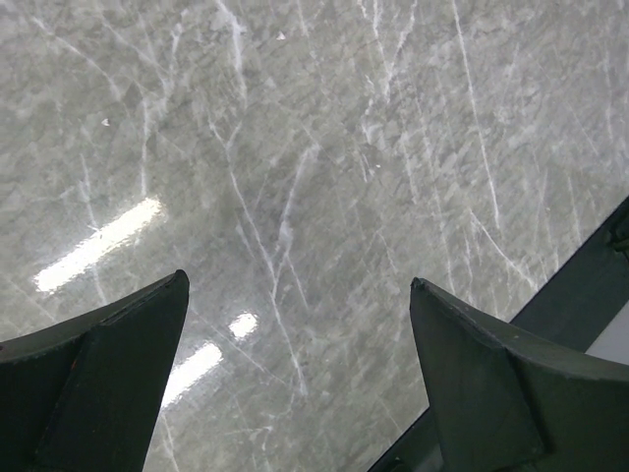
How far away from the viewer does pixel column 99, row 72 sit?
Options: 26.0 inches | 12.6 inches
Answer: 12.6 inches
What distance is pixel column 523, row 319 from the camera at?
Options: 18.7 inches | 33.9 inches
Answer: 18.7 inches
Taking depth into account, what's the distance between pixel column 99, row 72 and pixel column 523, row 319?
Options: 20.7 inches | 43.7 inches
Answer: 20.7 inches
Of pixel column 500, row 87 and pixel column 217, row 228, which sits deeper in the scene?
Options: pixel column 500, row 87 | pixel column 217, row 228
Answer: pixel column 500, row 87
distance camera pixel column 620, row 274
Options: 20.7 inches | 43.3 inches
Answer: 20.7 inches
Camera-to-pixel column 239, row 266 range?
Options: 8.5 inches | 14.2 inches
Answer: 14.2 inches
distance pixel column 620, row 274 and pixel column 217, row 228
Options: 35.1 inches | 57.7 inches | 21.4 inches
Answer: 21.4 inches
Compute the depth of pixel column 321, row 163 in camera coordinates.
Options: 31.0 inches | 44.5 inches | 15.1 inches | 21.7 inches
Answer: 15.1 inches
